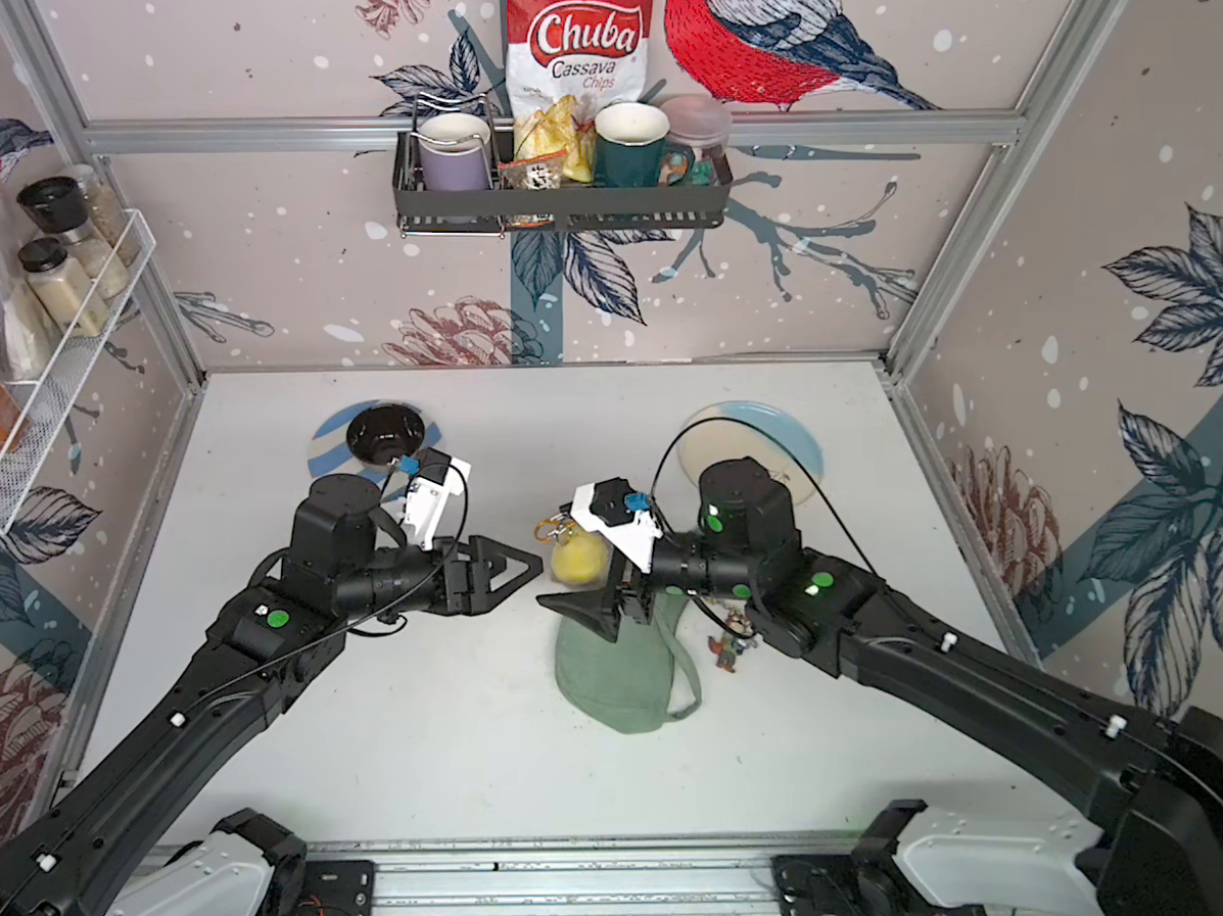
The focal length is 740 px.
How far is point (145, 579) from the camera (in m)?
0.99
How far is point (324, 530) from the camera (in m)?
0.56
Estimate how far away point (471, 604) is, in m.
0.63
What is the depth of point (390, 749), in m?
0.90
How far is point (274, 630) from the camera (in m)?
0.54
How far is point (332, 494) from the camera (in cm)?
58.6
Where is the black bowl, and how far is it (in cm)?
(376, 426), 107.6 cm
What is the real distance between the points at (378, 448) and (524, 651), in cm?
36.9
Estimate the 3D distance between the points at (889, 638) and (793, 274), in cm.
79.2
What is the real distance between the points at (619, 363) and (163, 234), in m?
0.74
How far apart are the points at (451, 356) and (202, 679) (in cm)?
82.3
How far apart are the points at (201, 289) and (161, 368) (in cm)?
15.3
